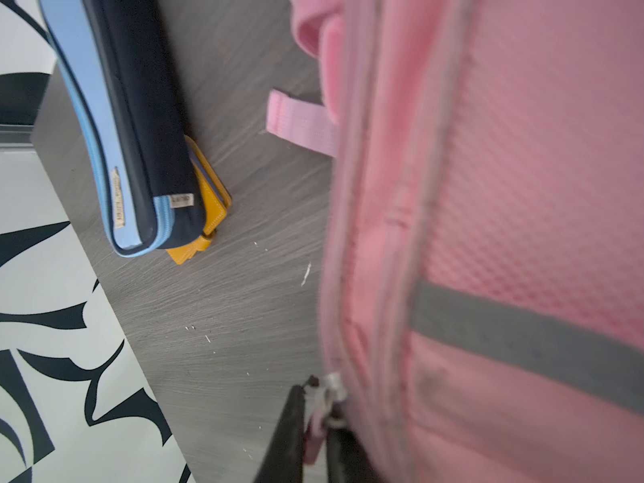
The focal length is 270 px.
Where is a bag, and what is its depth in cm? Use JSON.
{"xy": [104, 34], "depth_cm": 18.8}
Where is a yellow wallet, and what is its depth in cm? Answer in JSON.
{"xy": [217, 198], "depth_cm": 23.4}
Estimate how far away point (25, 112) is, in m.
0.439
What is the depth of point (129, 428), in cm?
51.7
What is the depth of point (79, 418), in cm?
47.4
